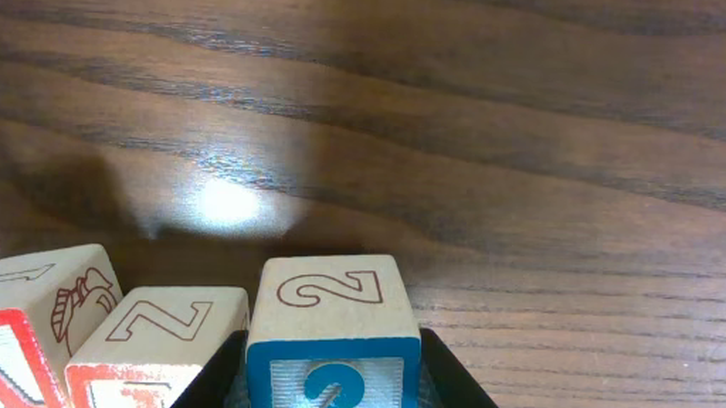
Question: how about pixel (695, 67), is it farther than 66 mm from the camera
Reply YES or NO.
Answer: YES

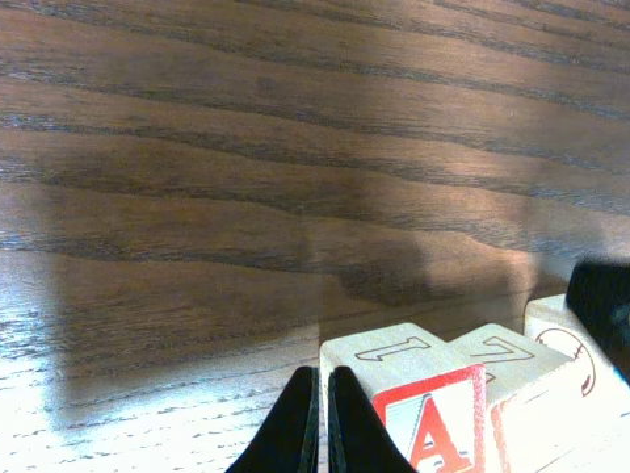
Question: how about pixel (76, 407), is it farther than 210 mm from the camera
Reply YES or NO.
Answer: NO

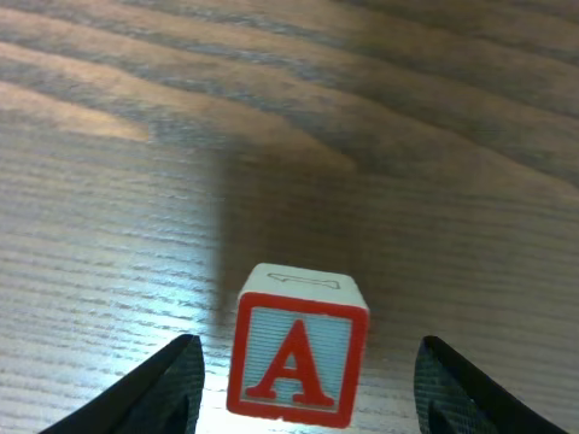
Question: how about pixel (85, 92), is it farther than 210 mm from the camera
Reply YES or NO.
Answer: NO

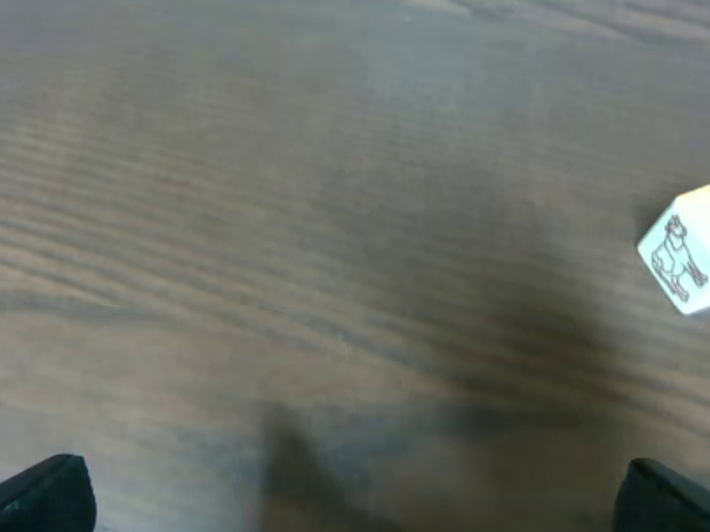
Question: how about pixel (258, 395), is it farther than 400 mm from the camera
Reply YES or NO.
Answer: NO

